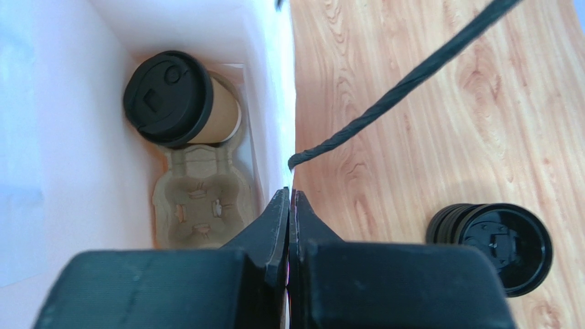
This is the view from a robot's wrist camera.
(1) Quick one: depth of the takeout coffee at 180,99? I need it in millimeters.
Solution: 252mm, roughly.
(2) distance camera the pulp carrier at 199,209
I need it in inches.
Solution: 12.7in, roughly.
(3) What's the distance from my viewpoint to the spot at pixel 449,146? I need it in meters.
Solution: Approximately 0.379m.
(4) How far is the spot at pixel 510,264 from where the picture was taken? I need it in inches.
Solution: The camera is 11.5in from the spot at pixel 510,264.
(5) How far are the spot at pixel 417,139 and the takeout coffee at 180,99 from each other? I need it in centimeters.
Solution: 29.2cm or so.
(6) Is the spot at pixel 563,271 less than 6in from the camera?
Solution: No
